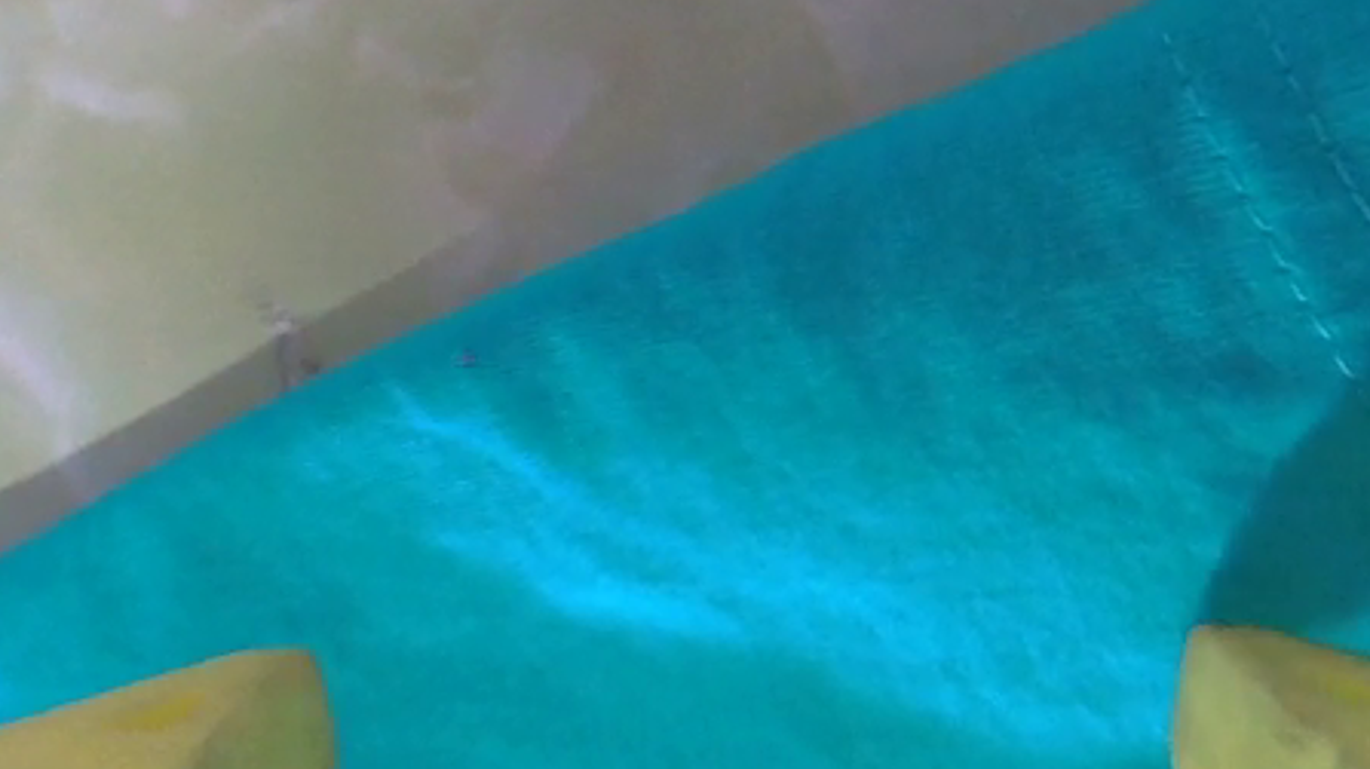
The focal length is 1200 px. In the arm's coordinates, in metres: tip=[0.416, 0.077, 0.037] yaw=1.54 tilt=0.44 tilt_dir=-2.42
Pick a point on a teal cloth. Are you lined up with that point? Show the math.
Teal cloth: at (743, 580)
Where the gripper would land: (798, 619)
Gap right in the image ≈ -0.005 m
Gap up in the image ≈ 0.003 m
Image right, in the arm's axes = (cos(yaw), sin(yaw)) = (cos(1.54), sin(1.54)) = (0.031, 1.000)
Image up, in the arm's axes = (-sin(yaw), cos(yaw)) = (-1.000, 0.031)
Move = gap right × image right + gap up × image up = -0.005 × (0.031, 1.000) + 0.003 × (-1.000, 0.031) = (-0.003, -0.005) m
Goal = tip + move = (0.416, 0.077) + (-0.003, -0.005) = (0.413, 0.072) m
Length of the move = √((-0.003)² + (-0.005)²) = 0.006 m
Lined up (within 0.02 m)? 0.006 < 0.02, so yes
